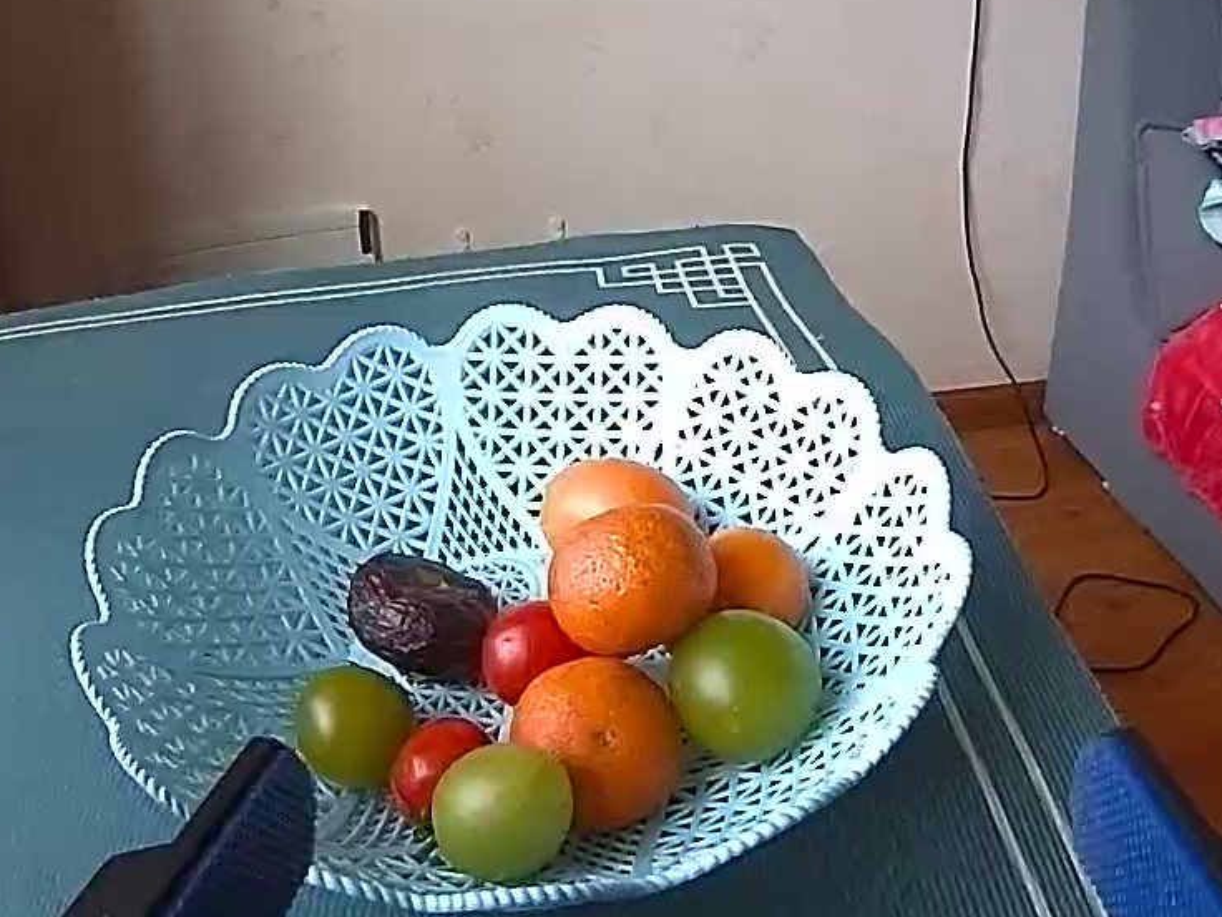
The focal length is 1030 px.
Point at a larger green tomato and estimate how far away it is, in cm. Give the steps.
Location: (744, 686)
Opposite edges: (690, 631), (797, 738)
Size in pixels = √((797 − 690)² + (738 − 631)²) = 151 px
Real size ≈ 3.4 cm
Distance = focal length × real size / size in pixels = 1030 × 3.4 / 151 = 23.2 cm
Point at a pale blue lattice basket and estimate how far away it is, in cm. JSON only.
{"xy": [412, 447], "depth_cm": 32.0}
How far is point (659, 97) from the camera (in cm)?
141.2
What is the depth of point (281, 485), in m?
0.291
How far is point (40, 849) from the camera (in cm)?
21.4
